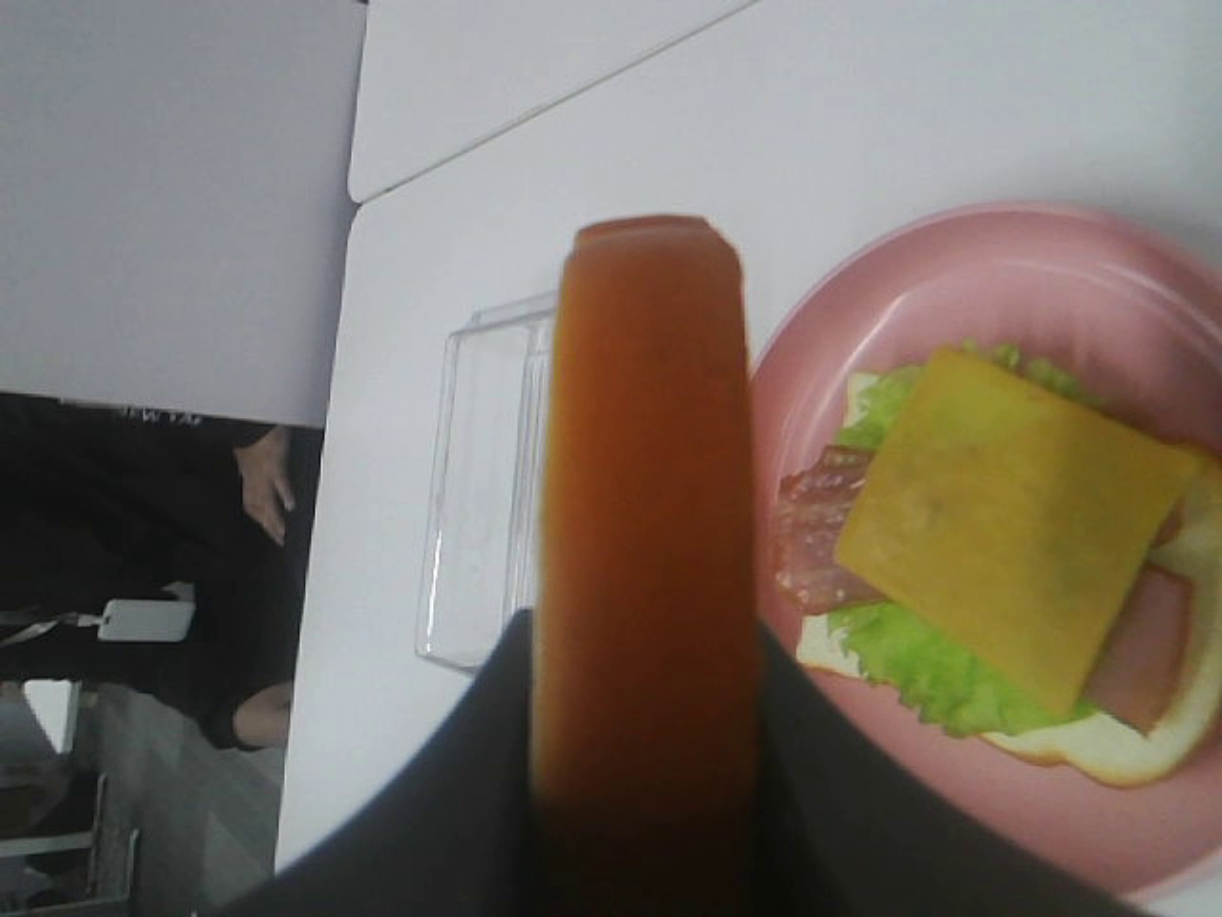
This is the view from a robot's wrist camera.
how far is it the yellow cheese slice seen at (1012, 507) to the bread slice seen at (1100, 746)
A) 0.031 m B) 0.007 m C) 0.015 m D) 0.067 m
D

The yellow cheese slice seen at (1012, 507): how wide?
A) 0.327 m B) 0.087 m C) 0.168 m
B

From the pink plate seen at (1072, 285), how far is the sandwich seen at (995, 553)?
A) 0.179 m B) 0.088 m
B

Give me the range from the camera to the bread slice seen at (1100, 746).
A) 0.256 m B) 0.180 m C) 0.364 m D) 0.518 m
A

